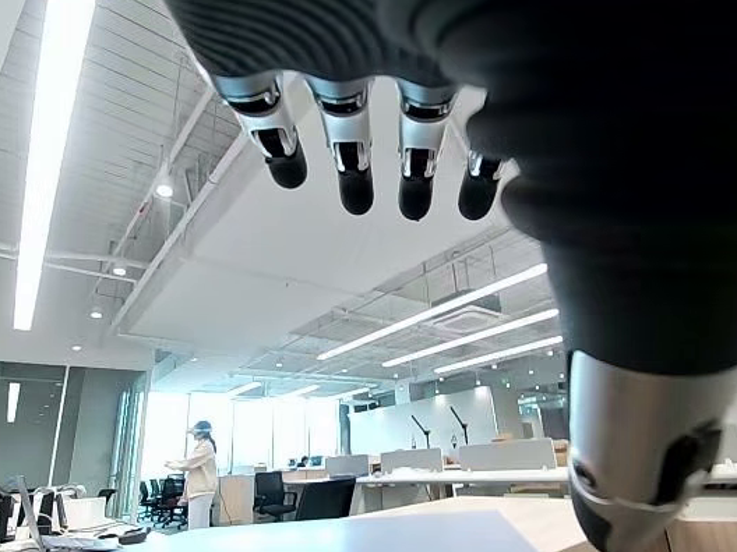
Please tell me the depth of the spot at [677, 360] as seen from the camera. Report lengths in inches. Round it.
2 inches
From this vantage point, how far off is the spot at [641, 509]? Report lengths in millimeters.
70 millimeters
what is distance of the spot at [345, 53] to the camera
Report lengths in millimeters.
82 millimeters
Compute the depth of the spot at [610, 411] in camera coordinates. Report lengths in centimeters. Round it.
7 centimeters
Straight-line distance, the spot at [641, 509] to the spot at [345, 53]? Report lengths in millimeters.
94 millimeters
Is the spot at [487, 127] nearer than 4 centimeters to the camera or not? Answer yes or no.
No
